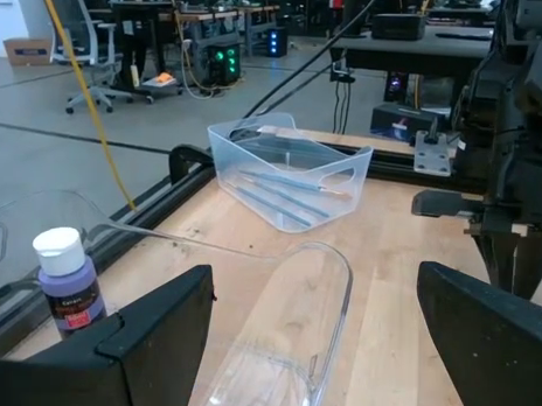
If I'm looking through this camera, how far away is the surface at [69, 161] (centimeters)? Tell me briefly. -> The surface at [69, 161] appears at a camera distance of 266.4 cm.
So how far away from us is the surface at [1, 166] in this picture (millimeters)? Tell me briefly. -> Along the camera's viewing axis, the surface at [1, 166] is 2579 mm out.
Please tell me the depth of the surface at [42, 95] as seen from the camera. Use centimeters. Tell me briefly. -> The estimated depth of the surface at [42, 95] from the camera is 414.3 cm.
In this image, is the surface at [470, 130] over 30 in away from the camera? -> no
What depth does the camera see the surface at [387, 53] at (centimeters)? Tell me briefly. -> In camera coordinates, the surface at [387, 53] has a depth of 86.4 cm.
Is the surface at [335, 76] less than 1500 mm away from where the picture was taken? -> yes
